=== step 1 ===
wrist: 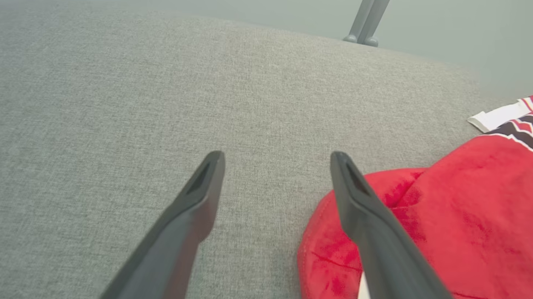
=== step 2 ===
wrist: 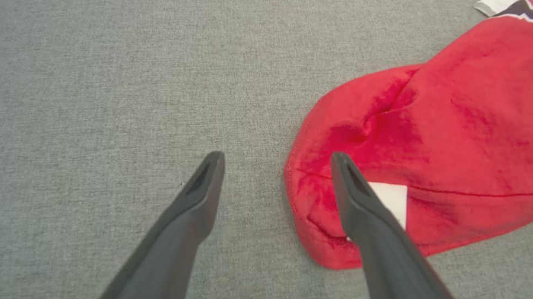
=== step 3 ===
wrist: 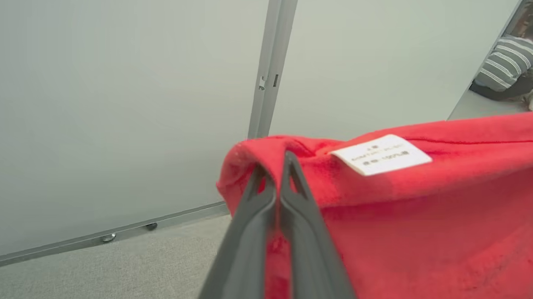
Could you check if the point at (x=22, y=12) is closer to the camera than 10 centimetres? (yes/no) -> No
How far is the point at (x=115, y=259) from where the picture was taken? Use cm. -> Around 38.5 centimetres
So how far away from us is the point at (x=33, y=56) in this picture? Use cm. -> Around 34.8 centimetres
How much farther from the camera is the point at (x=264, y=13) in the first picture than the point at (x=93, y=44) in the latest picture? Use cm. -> 23.0 centimetres
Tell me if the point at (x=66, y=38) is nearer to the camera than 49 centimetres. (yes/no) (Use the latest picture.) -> Yes
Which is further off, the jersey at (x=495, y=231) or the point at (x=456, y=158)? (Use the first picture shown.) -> The point at (x=456, y=158)
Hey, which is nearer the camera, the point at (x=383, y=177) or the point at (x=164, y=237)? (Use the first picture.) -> The point at (x=164, y=237)
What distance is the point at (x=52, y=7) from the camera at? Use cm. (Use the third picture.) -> Around 32.3 centimetres
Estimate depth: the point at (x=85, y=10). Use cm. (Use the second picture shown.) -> Around 19.0 centimetres
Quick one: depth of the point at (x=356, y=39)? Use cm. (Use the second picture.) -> Around 19.3 centimetres
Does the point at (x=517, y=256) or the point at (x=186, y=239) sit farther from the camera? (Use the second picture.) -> The point at (x=517, y=256)
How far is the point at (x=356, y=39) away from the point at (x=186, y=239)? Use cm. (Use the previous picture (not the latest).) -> Around 18.3 centimetres
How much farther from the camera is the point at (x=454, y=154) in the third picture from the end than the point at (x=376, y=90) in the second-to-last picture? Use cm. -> 4.1 centimetres
